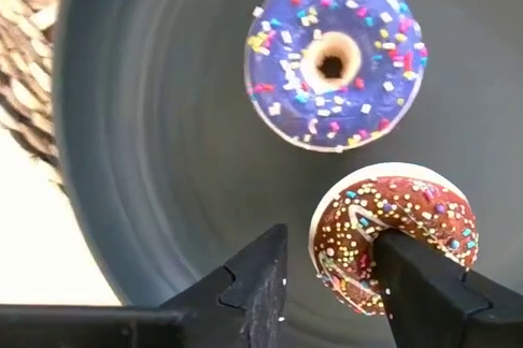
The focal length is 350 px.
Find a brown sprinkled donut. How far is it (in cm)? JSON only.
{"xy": [415, 225], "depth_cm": 9.0}
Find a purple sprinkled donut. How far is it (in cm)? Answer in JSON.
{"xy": [335, 62], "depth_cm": 9.2}
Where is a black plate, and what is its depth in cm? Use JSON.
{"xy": [158, 144], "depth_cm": 10.0}
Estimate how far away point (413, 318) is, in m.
0.08
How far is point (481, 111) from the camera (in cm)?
10.6
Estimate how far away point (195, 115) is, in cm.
10.2
